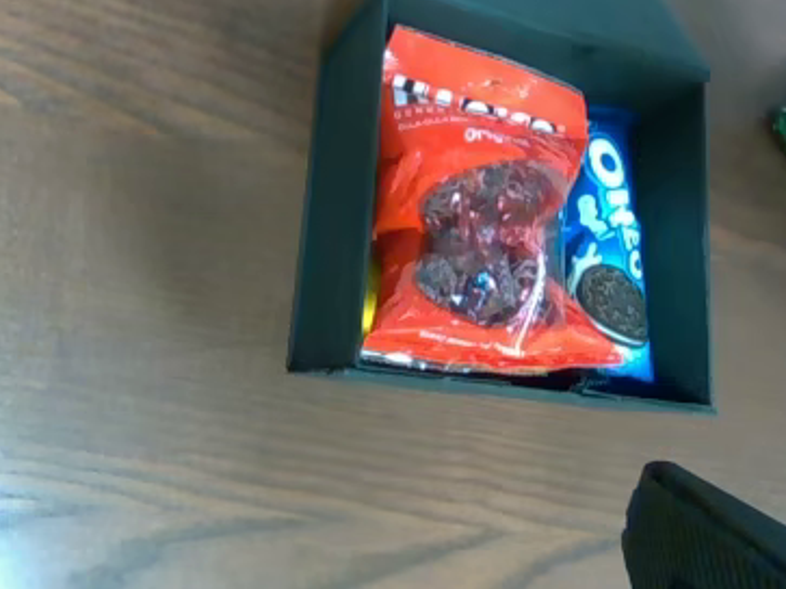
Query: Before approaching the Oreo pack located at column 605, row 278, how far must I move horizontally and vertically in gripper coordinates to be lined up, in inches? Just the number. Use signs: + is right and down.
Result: (+6.4, +4.3)
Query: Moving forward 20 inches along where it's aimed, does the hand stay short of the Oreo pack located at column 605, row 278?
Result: no
